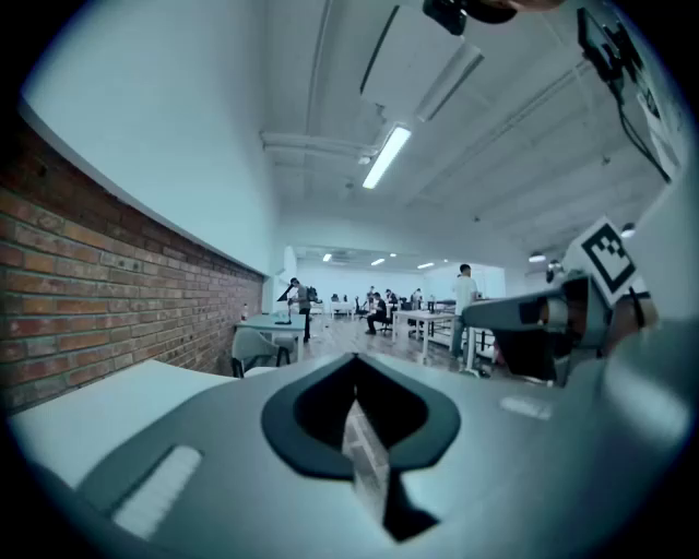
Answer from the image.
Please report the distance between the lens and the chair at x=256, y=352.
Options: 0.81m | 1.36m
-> 1.36m
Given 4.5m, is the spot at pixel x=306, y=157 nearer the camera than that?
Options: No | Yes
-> Yes
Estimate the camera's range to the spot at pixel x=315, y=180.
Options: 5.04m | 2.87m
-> 2.87m
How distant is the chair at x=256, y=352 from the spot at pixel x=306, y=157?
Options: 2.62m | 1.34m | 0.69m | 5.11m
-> 2.62m
